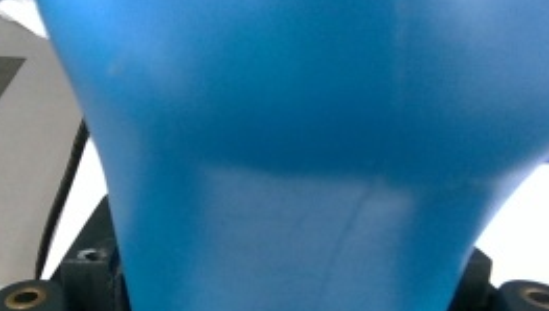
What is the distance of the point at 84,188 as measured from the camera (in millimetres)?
323

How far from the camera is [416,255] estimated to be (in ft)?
0.178

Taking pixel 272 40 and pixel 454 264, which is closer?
pixel 272 40

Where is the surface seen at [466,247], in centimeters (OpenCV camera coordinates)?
(2.3, 1.1, 5.8)

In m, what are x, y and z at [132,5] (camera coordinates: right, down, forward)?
(-0.012, -0.012, 0.037)

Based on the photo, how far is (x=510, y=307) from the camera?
70 millimetres

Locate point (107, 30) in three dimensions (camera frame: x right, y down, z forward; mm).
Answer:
(-14, -11, 39)

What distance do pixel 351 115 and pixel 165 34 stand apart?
0.055ft

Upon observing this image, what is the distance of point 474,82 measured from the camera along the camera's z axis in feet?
0.132

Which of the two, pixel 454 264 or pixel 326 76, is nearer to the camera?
pixel 326 76

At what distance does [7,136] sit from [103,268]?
143.5cm

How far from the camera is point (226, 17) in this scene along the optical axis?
0.119ft

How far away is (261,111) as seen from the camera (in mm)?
39

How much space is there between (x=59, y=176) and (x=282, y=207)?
1285 mm

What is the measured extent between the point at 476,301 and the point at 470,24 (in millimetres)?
58

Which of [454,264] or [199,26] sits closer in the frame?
[199,26]

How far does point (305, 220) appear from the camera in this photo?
0.047m

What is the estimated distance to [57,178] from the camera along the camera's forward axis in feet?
3.870

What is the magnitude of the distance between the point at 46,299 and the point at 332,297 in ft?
0.137

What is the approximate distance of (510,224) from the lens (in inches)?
13.54
